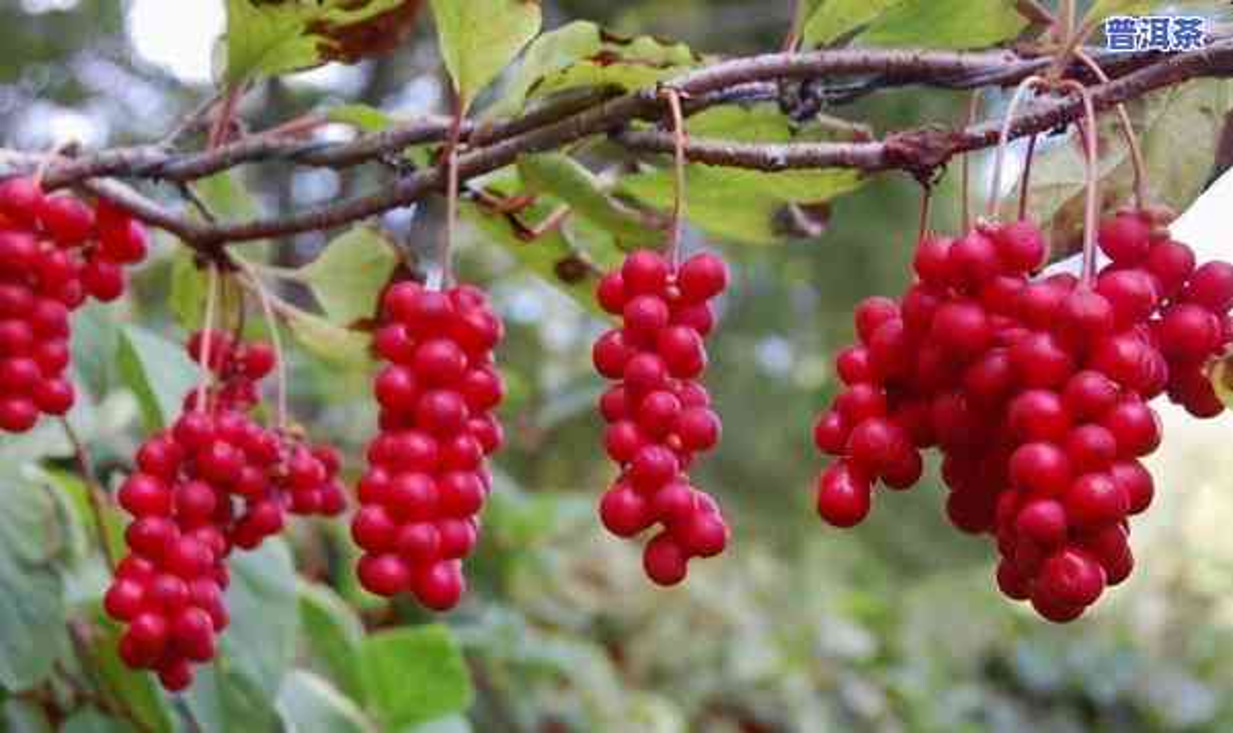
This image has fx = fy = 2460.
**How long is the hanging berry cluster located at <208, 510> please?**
about 5.6 centimeters

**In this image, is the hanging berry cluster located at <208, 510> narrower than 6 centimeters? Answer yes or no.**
yes

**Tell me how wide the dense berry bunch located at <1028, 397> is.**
about 6.2 centimeters

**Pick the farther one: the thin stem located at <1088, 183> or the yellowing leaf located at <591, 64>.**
the yellowing leaf

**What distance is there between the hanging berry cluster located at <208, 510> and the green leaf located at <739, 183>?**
about 10.4 centimeters

